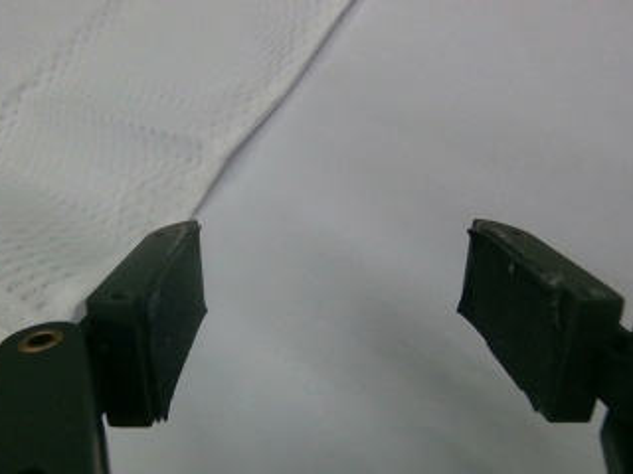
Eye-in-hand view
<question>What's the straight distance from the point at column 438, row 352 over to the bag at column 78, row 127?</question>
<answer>0.197 meters</answer>
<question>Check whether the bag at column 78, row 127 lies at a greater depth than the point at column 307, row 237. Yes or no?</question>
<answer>yes</answer>
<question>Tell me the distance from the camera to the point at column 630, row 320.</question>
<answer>0.127 meters</answer>
